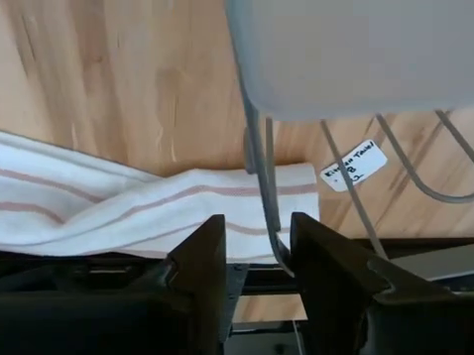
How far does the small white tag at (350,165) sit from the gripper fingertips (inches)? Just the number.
7.7
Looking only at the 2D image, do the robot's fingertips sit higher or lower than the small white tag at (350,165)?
lower
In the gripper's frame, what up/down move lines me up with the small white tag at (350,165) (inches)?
down 1.3
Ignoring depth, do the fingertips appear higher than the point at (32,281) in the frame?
yes
